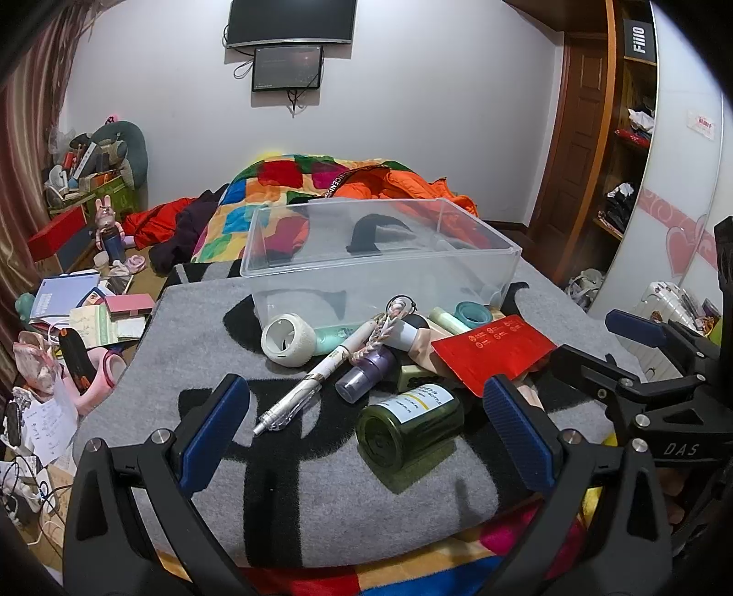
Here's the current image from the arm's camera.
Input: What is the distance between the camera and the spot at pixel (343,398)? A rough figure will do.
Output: 19 centimetres
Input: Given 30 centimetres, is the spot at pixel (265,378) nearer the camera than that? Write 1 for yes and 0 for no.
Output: 1
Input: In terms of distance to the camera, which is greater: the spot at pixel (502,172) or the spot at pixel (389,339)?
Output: the spot at pixel (502,172)
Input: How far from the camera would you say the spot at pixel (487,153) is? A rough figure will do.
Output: 185 centimetres
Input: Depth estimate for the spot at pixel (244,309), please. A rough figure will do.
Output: 27 centimetres
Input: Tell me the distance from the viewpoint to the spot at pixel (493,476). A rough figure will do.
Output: 14 centimetres
